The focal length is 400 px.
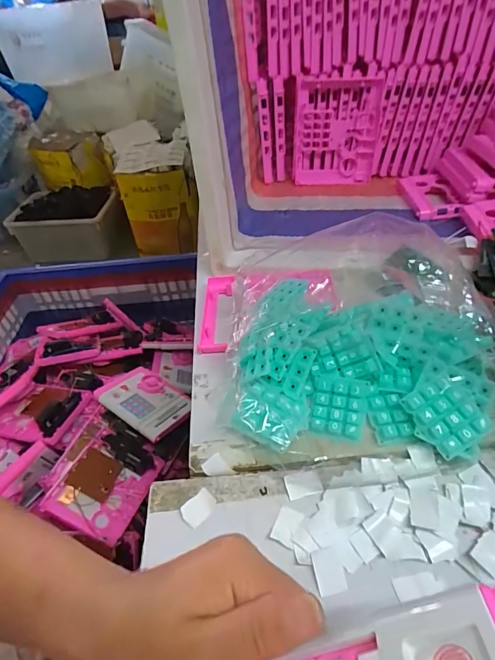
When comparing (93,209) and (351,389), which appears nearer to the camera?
(351,389)

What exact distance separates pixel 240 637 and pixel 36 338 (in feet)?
3.364

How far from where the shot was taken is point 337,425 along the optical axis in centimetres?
36.1

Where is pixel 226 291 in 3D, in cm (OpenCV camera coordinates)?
(-2.8, -5.1, 52.9)

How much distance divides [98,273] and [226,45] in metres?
0.729

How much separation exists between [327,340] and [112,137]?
6.587ft

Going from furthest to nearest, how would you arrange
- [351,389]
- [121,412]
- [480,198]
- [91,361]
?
[91,361] → [121,412] → [480,198] → [351,389]

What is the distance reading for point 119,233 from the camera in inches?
72.04

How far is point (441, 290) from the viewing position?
0.352 metres

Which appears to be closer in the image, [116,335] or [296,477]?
[296,477]

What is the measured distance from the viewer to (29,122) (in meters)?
1.956

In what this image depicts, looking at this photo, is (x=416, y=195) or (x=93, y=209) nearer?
(x=416, y=195)

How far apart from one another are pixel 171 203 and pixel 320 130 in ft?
3.496

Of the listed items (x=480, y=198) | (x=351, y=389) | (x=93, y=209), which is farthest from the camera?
(x=93, y=209)

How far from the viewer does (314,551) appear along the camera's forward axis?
0.306 metres

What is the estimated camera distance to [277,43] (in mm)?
607

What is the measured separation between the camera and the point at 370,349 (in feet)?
1.214

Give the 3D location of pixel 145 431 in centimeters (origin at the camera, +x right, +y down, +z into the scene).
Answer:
(-18.2, 18.0, 71.8)

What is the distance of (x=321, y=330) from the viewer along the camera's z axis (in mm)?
384

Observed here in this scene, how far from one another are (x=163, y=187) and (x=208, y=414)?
1373mm

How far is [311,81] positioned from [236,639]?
0.698 meters

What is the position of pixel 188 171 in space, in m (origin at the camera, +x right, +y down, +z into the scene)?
(-0.227, -0.609, 1.553)

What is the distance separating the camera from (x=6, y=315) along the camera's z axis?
42.51 inches
